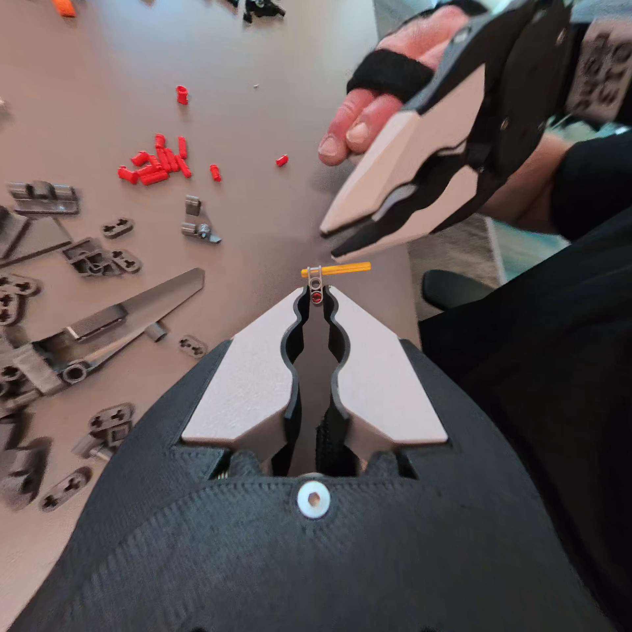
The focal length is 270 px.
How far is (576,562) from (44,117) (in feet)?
1.392

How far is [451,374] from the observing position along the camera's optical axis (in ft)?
0.901

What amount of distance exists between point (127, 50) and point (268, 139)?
10.7cm

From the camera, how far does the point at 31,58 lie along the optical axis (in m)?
0.157

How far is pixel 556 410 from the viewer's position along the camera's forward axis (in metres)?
0.194

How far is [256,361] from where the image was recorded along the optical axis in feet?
0.280

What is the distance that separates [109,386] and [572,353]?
300mm

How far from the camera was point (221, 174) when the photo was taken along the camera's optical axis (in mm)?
187

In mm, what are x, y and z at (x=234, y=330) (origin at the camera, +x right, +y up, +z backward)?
(-49, -9, -159)

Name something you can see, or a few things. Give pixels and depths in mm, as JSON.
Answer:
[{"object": "small grey beam", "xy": [315, 283], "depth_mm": 149}, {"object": "yellow axle", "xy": [342, 269], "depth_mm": 152}]

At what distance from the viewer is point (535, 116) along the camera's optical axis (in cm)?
15.1

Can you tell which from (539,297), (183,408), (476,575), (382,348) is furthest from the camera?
(539,297)

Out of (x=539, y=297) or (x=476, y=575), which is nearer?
(x=476, y=575)

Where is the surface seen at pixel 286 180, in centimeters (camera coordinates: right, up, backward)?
(-2.3, 10.7, -20.9)

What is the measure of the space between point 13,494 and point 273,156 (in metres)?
0.239

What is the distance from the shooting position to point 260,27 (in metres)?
0.251

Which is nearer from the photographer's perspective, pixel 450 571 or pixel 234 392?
pixel 450 571

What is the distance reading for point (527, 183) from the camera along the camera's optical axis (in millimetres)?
301
